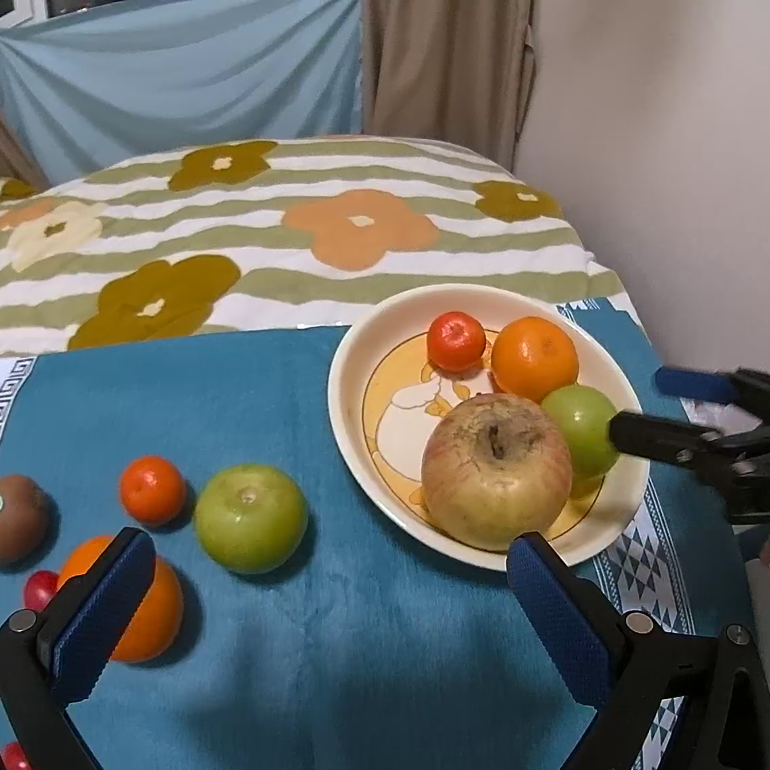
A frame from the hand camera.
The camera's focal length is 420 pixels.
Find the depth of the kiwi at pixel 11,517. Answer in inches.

~6.8 in

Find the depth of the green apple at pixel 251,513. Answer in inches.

~6.6 in

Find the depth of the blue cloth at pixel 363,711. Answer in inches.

~6.1 in

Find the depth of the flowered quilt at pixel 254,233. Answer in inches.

~27.4 in

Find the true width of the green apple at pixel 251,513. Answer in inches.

~1.9 in

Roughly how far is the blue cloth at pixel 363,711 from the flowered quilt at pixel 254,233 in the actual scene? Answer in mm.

~729 mm

